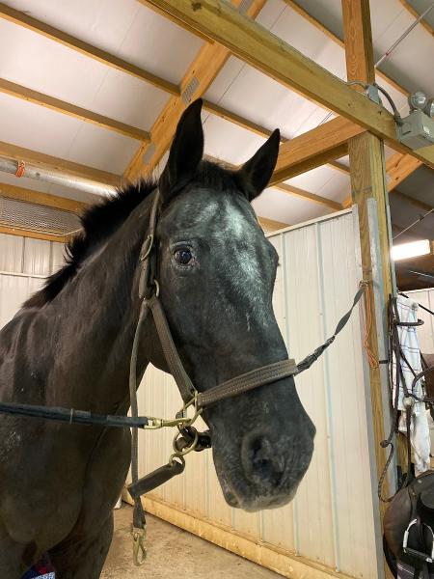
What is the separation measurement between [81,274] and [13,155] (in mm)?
3797

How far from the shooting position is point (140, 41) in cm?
385

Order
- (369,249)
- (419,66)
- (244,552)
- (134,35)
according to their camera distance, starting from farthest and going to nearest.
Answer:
1. (419,66)
2. (134,35)
3. (244,552)
4. (369,249)

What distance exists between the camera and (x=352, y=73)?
9.46ft

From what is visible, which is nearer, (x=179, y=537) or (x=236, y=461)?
(x=236, y=461)

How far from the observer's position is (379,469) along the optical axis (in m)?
2.38

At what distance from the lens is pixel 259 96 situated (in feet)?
14.9

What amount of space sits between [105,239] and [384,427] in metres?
1.89

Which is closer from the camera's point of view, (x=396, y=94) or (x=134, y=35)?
(x=134, y=35)

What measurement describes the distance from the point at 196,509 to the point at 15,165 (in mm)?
3665

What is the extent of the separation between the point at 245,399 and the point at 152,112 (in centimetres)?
436

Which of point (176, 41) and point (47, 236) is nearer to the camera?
point (176, 41)

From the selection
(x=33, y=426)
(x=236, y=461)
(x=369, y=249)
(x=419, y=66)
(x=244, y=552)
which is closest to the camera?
(x=236, y=461)

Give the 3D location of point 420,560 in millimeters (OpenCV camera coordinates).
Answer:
(901, 1200, 1842)

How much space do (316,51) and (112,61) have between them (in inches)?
80.6

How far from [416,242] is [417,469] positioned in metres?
4.98

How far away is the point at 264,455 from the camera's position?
2.71ft

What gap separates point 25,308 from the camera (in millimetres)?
1604

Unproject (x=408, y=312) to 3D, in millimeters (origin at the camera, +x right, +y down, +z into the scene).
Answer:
(1124, 133, 2438)

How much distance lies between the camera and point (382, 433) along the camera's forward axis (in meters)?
2.38

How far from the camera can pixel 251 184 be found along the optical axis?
50.8 inches

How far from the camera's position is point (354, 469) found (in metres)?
2.59

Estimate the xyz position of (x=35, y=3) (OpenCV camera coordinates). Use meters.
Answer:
(-1.49, -2.34, 3.40)
